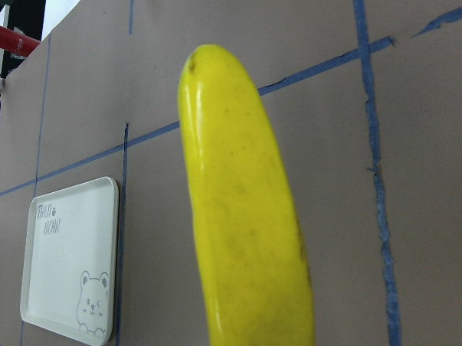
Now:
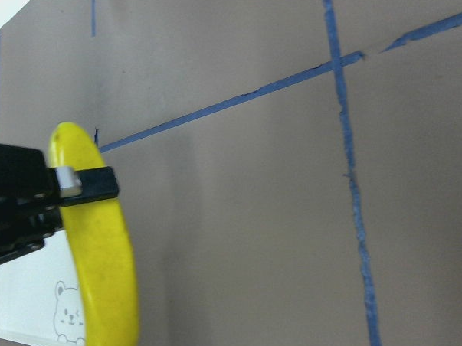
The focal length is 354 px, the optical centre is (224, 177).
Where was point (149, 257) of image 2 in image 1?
[167, 251]
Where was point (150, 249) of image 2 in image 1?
[169, 242]
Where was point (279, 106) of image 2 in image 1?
[302, 97]
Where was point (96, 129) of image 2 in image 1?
[127, 123]
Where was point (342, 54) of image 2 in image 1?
[370, 41]
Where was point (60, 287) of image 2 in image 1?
[85, 277]
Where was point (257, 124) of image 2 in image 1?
[279, 116]
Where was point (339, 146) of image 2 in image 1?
[363, 138]
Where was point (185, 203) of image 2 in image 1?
hidden
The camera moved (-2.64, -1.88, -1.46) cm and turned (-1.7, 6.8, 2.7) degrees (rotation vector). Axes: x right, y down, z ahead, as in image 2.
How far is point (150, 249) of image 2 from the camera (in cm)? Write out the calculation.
Match in image 1: (169, 242)
Lens distortion: small
Without the rotation = (169, 242) rotated by (1.7, -6.8, -2.7) degrees = (128, 236)
Disparity in x = 128 - 150 = -22 px
Pixels from centre = 128 - 224 = -96 px
Depth = (focal length * move right - pixels from centre * move ahead) / disparity = (354 * (-2.64) - (-96) * (-1.46)) / (-22) = (-934.56 - 140.16) / (-22) = -1074.72 / (-22) = 48.9 cm
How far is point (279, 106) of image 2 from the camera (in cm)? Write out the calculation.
Match in image 1: (302, 97)
Lens distortion: small
Without the rotation = (302, 97) rotated by (1.7, -6.8, -2.7) degrees = (255, 85)
Disparity in x = 255 - 279 = -24 px
Pixels from centre = 255 - 224 = 31 px
Depth = (focal length * move right - pixels from centre * move ahead) / disparity = (354 * (-2.64) - 31 * (-1.46)) / (-24) = (-934.56 - (-45.26)) / (-24) = -889.3 / (-24) = 37.1 cm
